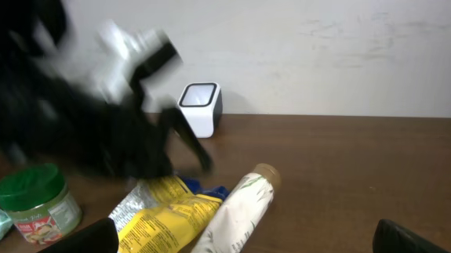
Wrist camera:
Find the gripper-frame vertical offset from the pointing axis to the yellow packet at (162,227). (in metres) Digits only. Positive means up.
-0.143
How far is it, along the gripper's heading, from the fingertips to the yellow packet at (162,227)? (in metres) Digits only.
0.153
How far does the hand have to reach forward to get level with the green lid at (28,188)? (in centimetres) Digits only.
17.0
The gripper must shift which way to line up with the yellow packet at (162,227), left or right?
left
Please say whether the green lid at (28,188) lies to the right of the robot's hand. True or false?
false
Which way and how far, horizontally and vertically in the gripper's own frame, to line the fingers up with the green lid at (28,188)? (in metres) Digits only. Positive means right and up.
[-0.249, -0.102]
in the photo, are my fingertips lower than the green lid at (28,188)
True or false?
true
